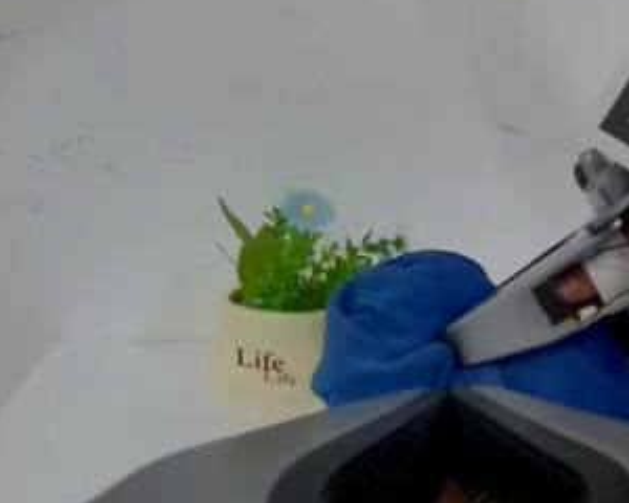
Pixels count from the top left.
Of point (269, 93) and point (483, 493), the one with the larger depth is point (269, 93).
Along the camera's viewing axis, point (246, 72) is 30.9 cm out.
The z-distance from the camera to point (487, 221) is 40.2 cm.
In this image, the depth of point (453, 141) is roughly 36.9 cm.
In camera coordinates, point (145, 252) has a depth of 32.1 cm.
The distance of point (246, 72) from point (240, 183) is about 11.3 cm.
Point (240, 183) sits 32.9 cm from the camera.
